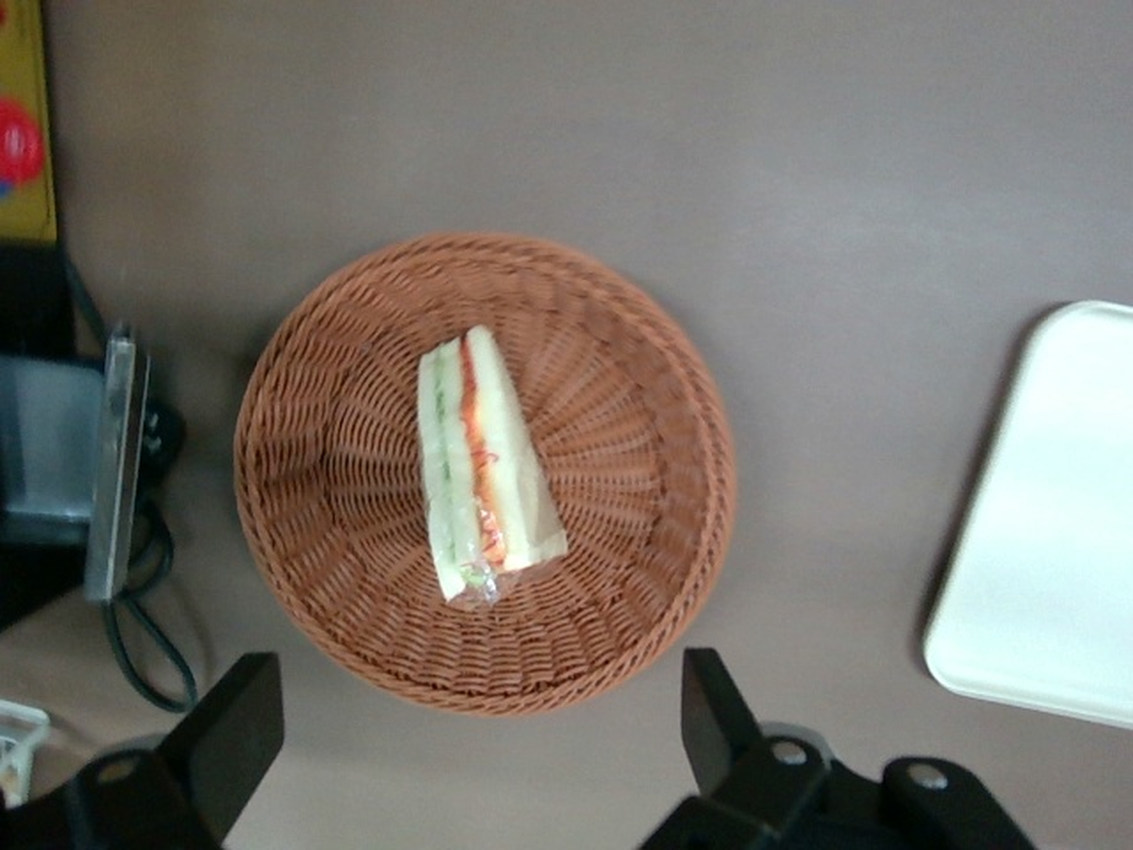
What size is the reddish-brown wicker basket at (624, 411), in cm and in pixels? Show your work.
True size ≈ 28.7 cm
Opposite edges: (236, 474), (733, 474)
Apparent size = 733 - 236 = 497 px
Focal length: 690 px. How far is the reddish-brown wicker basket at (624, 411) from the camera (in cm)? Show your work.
Depth = focal length × true size / apparent size = 690 × 28.7 / 497 = 39.8 cm
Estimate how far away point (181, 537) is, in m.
0.471
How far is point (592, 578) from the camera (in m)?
0.451
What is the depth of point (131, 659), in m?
0.495
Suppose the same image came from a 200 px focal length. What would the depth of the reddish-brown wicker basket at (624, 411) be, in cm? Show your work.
Depth = focal length × true size / apparent size = 200 × 28.7 / 497 = 11.5 cm
